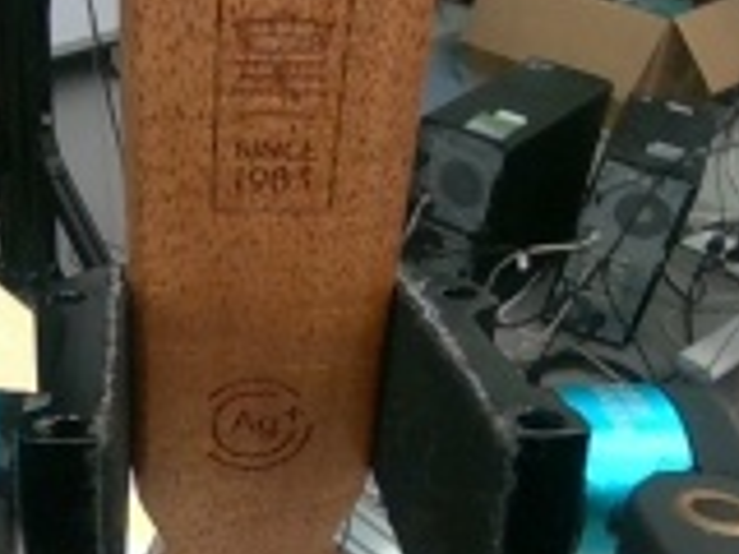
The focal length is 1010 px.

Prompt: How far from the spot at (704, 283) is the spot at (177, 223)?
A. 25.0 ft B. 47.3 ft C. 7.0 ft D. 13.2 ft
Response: C.

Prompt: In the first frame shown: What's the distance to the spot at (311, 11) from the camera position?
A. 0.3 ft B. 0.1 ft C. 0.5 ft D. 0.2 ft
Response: A.

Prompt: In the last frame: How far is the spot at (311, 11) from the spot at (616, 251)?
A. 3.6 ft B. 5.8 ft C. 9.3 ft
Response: B.

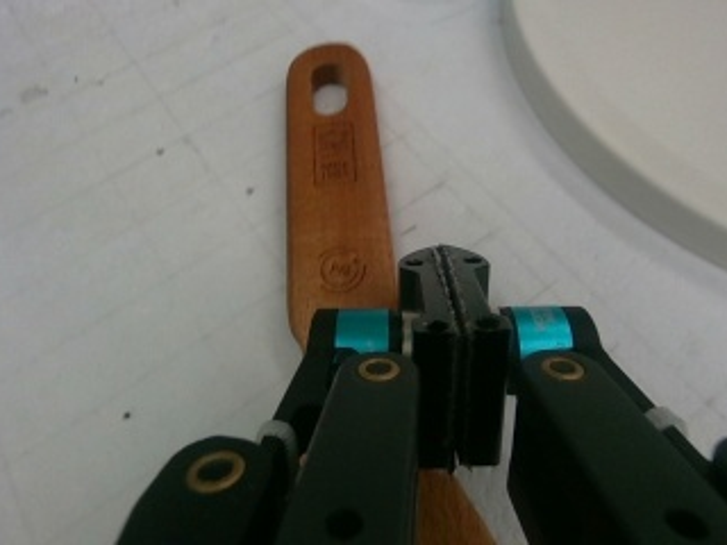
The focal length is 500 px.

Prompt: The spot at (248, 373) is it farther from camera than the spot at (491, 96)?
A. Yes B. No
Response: B.

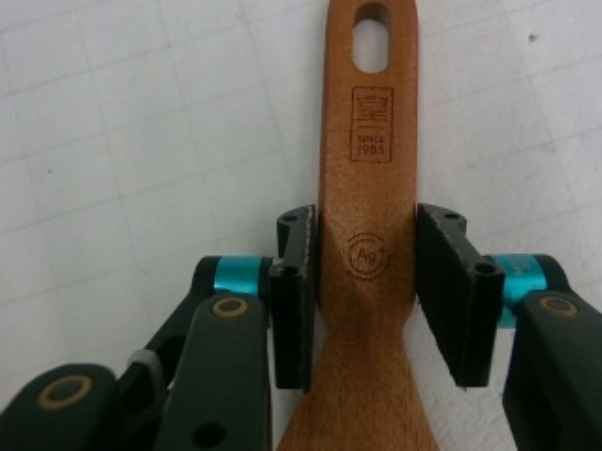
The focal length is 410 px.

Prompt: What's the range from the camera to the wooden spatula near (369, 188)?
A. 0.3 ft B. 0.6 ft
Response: A.

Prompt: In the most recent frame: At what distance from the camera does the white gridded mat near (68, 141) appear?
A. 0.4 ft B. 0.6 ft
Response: A.

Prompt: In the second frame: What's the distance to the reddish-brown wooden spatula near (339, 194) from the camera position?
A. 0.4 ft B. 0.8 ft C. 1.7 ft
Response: A.

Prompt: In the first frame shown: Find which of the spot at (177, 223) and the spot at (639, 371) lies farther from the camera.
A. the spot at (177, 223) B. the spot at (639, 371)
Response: B.

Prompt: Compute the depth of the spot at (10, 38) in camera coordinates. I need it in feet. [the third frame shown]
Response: 0.4 ft

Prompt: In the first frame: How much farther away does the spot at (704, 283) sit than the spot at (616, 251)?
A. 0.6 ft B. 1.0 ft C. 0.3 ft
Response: B.

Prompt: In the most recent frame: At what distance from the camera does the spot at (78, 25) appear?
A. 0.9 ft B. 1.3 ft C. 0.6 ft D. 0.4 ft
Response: D.

